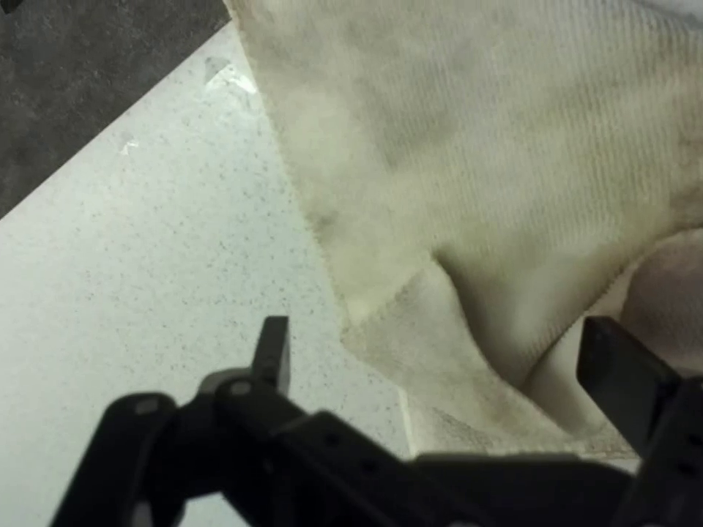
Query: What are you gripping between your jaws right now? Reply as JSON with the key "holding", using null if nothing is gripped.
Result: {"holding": null}
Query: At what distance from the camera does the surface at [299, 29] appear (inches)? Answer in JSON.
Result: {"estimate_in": 7.8}
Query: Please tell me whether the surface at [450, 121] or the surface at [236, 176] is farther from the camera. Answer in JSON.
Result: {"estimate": "surface at [236, 176]"}
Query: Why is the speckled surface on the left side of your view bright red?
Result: It isn't red; it's white.
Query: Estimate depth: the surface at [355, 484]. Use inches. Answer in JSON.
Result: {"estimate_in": 3.2}
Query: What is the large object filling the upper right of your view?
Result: A ribbed cloth towel
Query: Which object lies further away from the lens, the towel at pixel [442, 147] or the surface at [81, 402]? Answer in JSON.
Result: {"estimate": "surface at [81, 402]"}
